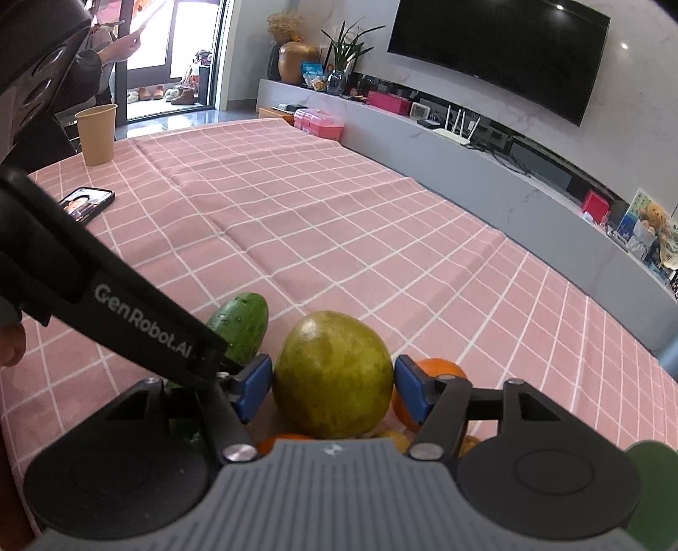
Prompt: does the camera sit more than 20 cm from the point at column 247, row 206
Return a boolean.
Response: True

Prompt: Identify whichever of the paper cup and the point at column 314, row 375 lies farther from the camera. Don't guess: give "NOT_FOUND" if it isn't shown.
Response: The paper cup

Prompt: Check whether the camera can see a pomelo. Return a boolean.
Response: True

